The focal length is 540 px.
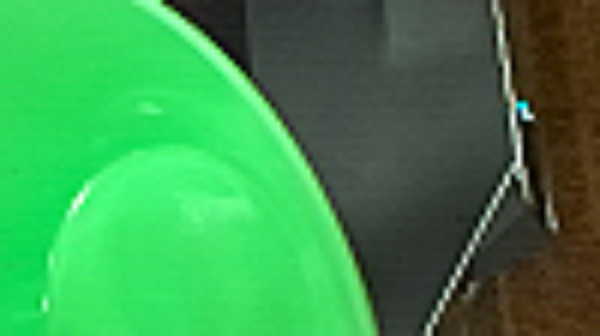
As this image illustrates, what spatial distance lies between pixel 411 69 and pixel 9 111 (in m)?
0.354

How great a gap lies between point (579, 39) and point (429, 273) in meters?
0.398

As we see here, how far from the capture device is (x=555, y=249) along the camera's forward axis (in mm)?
690

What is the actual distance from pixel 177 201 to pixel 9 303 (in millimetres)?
70

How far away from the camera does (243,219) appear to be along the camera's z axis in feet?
0.521

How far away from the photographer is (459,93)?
447 millimetres

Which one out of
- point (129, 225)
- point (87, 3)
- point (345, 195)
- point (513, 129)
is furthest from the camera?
point (345, 195)

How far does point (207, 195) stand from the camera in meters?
0.164

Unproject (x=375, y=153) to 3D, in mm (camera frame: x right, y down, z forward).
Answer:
(64, -13, 474)

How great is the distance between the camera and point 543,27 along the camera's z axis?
26.84 inches

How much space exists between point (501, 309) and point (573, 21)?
1.207 feet

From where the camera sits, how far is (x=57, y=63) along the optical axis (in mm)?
161

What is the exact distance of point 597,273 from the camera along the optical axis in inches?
26.59

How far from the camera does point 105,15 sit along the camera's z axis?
143 millimetres

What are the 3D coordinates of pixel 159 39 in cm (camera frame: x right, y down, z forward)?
(-3.7, -3.3, 13.9)

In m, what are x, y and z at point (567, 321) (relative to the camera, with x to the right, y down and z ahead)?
(0.330, 0.191, 0.689)

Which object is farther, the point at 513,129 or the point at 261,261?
the point at 513,129

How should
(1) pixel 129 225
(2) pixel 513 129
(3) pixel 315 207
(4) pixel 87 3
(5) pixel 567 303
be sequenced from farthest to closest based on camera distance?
(5) pixel 567 303
(2) pixel 513 129
(1) pixel 129 225
(4) pixel 87 3
(3) pixel 315 207

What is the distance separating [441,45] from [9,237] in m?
0.370

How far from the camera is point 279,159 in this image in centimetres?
13.1

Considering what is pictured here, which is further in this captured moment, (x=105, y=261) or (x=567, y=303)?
(x=567, y=303)

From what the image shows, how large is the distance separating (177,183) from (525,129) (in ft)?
1.154

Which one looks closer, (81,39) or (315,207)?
(315,207)
